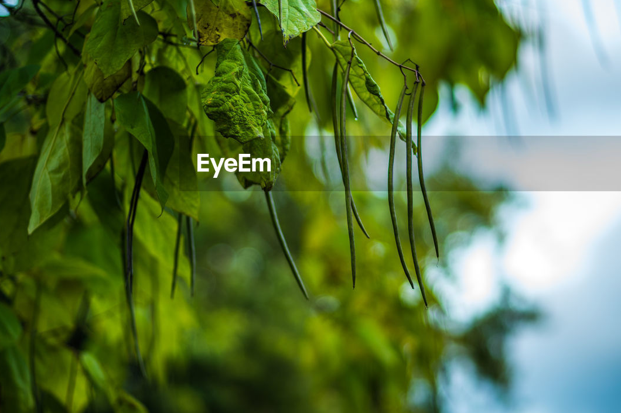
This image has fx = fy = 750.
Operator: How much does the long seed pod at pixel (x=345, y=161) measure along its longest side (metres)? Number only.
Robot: 0.279
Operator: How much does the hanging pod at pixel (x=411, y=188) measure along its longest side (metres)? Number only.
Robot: 0.260
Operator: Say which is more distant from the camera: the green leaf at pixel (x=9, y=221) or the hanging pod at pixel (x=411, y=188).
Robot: green leaf
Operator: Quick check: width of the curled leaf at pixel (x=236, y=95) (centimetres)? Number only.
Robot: 6.9
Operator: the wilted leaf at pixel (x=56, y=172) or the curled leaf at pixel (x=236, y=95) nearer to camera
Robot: curled leaf
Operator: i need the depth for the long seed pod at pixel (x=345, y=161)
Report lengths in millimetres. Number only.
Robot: 859
